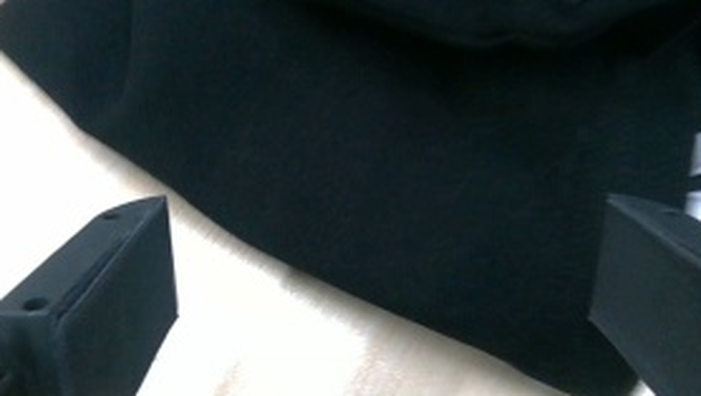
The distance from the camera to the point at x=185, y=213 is 6.3 in.
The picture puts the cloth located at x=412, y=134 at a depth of 6.6 in.
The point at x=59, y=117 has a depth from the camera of 6.8 in.
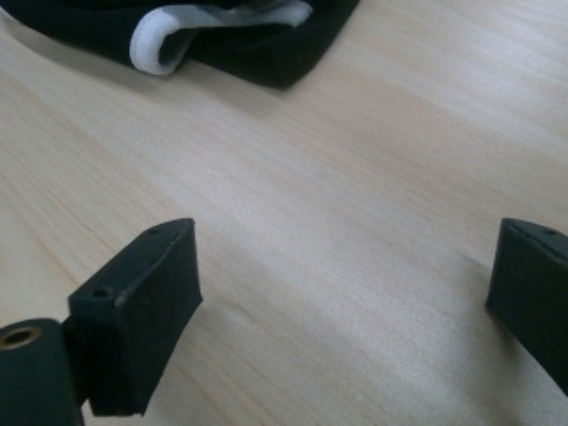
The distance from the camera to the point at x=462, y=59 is 5.7 in.
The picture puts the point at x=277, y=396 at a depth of 3.8 in.
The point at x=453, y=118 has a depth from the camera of 5.2 in.
